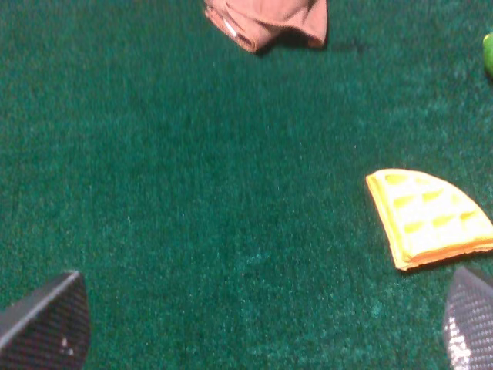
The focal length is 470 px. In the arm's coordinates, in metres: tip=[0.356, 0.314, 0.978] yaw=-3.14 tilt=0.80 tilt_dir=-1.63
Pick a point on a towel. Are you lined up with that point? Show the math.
Towel: pixel (266, 18)
Going straight down, the gripper lands at: (234, 354)
Gap right in the image ~ 0.029 m
Gap up in the image ~ 0.314 m
Image right, in the arm's axes = (cos(yaw), sin(yaw)) = (cos(-3.14), sin(-3.14)) = (-1.000, -0.002)
Image up, in the arm's axes = (-sin(yaw), cos(yaw)) = (0.002, -1.000)
Move = gap right * image right + gap up * image up = 0.029 * (-1.000, -0.002) + 0.314 * (0.002, -1.000) = (-0.028, -0.314) m
New position = tip + move = (0.356, 0.314) + (-0.028, -0.314) = (0.328, 0.000) m
Distance to move = sqrt((-0.028)**2 + (-0.314)**2) = 0.315 m
Lined up (within 0.02 m)? 0.315 >= 0.02, so no
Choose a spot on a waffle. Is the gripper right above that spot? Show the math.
Waffle: pixel (427, 216)
Going straight down, the gripper lands at: (234, 354)
Gap right in the image ~ 0.152 m
Gap up in the image ~ 0.102 m
Image right, in the arm's axes = (cos(yaw), sin(yaw)) = (cos(-3.14), sin(-3.14)) = (-1.000, -0.002)
Image up, in the arm's axes = (-sin(yaw), cos(yaw)) = (0.002, -1.000)
Move = gap right * image right + gap up * image up = 0.152 * (-1.000, -0.002) + 0.102 * (0.002, -1.000) = (-0.152, -0.102) m
New position = tip + move = (0.356, 0.314) + (-0.152, -0.102) = (0.204, 0.212) m
Distance to move = sqrt((-0.152)**2 + (-0.102)**2) = 0.183 m
Lined up (within 0.02 m)? 0.183 >= 0.02, so no
